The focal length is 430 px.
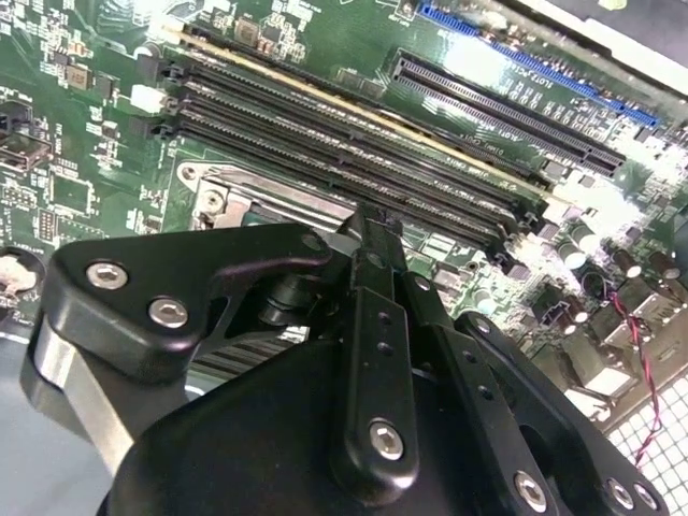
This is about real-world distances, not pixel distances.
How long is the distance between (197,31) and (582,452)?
15.5cm

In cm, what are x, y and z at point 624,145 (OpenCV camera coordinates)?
(10.5, -4.1, 15.7)

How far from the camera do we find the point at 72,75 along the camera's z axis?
0.15 meters

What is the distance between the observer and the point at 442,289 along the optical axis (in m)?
0.19

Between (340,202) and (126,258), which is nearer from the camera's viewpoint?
(126,258)

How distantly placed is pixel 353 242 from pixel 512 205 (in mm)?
74

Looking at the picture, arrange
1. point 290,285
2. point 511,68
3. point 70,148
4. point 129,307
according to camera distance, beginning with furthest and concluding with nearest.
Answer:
point 70,148
point 511,68
point 290,285
point 129,307

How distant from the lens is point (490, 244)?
0.18 metres

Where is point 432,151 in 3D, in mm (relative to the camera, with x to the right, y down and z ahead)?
(34, -39, 159)

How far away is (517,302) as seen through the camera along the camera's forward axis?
199 millimetres

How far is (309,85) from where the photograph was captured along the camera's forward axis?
0.478 ft

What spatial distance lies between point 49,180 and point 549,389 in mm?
195

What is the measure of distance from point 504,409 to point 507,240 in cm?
9.8

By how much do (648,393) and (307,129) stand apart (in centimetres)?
17.9

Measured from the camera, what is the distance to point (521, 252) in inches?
6.48

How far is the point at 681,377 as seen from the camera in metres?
0.17

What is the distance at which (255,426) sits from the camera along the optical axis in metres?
0.06

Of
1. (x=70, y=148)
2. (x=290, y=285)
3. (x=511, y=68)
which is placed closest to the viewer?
(x=290, y=285)

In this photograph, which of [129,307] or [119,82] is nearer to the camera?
[129,307]

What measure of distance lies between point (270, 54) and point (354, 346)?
0.11m

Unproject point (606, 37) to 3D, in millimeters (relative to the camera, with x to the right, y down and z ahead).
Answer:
(49, -40, 78)

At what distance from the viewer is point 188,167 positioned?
16.6cm

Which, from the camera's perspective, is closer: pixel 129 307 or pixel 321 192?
pixel 129 307
